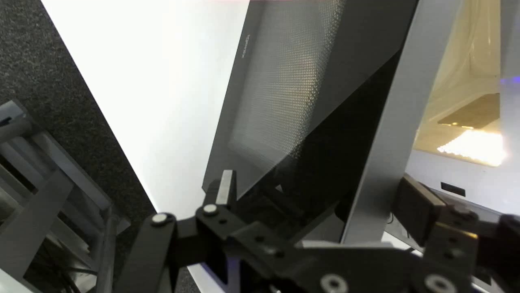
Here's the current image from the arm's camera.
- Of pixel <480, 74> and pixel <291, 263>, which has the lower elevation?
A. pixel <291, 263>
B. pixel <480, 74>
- B. pixel <480, 74>
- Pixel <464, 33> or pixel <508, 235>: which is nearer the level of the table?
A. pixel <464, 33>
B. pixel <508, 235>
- A. pixel <464, 33>
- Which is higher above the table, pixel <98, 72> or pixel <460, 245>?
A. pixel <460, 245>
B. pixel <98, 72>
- A. pixel <460, 245>
